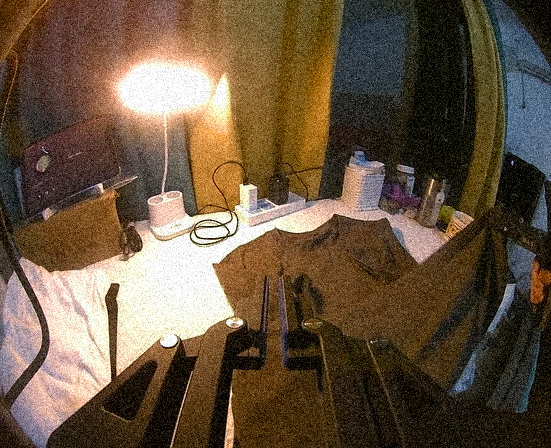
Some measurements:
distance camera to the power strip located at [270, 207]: 533 millimeters
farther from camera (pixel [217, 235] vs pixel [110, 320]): pixel [217, 235]
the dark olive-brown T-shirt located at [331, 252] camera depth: 423 millimeters
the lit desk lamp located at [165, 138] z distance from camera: 376 millimeters
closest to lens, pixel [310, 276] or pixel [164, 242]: pixel [310, 276]
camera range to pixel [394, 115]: 698 millimeters
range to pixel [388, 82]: 610 millimeters
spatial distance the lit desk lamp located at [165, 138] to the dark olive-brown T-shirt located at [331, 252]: 422 millimeters
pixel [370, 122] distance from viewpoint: 633 millimeters
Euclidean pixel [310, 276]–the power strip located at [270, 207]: 231 millimeters
